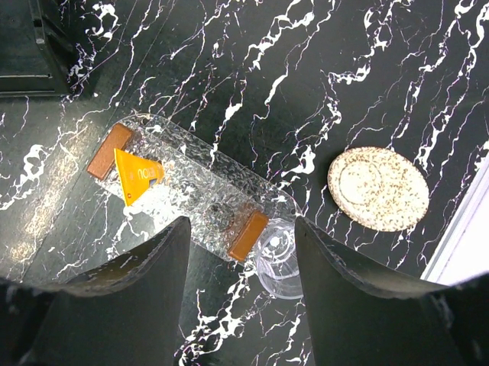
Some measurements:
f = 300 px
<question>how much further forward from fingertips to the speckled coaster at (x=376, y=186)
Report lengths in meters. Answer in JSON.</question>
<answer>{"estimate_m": 0.199}</answer>
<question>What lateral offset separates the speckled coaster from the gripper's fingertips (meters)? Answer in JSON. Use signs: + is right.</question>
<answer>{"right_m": 0.191}</answer>
